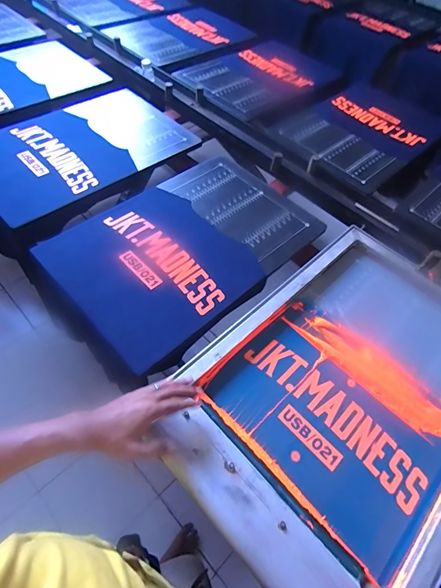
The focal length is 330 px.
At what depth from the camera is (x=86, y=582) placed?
1.004ft

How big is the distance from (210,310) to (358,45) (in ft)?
5.852

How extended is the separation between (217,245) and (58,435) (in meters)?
0.514

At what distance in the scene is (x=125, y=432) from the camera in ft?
1.454

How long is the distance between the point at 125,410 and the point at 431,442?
1.680ft

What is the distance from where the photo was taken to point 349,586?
43.9 centimetres

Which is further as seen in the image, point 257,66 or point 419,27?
point 419,27

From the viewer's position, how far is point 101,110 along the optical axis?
110.3cm

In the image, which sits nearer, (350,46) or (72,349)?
(72,349)

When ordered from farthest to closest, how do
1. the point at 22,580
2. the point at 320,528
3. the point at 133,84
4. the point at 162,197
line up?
the point at 133,84 → the point at 162,197 → the point at 320,528 → the point at 22,580

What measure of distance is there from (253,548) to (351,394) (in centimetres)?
30.6

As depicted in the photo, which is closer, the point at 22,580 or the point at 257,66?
the point at 22,580

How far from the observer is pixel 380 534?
49.6 centimetres

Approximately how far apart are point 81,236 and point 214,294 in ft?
1.096

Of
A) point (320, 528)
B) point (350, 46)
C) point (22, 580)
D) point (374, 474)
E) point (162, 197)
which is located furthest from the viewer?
point (350, 46)

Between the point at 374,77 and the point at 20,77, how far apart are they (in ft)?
4.965

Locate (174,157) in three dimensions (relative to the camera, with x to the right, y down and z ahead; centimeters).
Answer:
(-13.3, -39.3, 96.2)

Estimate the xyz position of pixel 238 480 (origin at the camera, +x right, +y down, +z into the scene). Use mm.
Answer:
(26, 275, 493)

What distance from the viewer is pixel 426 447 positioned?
0.569m

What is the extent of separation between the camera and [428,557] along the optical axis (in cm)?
46.2

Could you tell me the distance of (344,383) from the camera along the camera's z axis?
62.4cm

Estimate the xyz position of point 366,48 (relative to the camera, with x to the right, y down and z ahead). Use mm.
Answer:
(721, -1213, 1655)

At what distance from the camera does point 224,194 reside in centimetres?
89.2
